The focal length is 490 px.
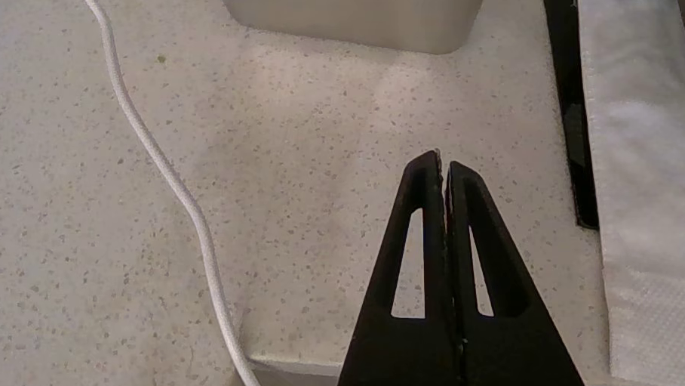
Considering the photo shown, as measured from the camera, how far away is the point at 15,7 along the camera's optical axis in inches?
17.21

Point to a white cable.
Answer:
(155,155)

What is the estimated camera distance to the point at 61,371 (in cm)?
27.9

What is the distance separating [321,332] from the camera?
0.285 metres

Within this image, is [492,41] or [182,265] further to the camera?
[492,41]

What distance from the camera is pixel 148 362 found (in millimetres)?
279

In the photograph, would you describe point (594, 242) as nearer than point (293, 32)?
Yes

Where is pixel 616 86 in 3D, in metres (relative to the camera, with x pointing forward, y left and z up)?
(0.375, -0.221, 0.086)

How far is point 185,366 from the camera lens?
0.277 m

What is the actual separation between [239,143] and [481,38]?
227 millimetres

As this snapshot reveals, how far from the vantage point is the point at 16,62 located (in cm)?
40.3

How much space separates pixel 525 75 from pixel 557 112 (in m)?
0.044

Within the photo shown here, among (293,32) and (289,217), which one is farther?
(293,32)

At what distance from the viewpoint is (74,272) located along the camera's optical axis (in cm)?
30.9

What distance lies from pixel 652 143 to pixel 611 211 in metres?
0.075

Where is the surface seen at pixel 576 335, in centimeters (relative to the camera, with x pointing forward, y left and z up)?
(28.0, -14.0, -8.5)

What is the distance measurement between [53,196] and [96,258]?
0.196ft

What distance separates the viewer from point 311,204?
33.0 centimetres
